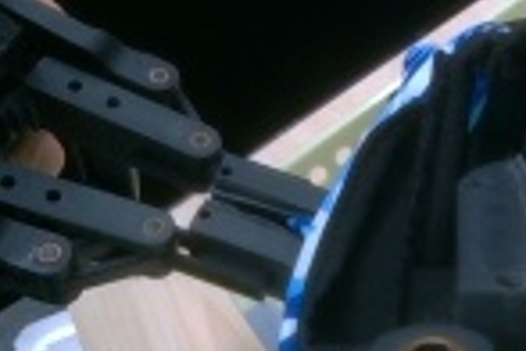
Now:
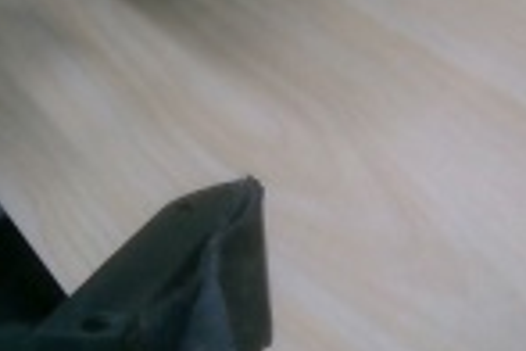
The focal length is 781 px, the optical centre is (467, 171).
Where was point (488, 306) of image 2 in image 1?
out of view
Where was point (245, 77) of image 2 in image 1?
out of view
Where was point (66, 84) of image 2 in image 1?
out of view
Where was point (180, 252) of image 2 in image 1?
on the gripper
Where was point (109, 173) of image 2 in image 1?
out of view
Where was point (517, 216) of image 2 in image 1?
out of view
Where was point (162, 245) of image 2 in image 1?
on the gripper
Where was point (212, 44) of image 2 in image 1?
out of view
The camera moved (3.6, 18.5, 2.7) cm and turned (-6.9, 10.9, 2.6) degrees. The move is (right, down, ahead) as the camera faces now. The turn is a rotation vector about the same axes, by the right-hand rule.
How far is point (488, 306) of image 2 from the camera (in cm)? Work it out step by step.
Match in image 1: out of view, so can't triangulate
Estimated depth ~ 16.5 cm
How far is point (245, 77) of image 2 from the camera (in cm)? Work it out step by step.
Match in image 1: out of view, so can't triangulate
Estimated depth ~ 22.4 cm
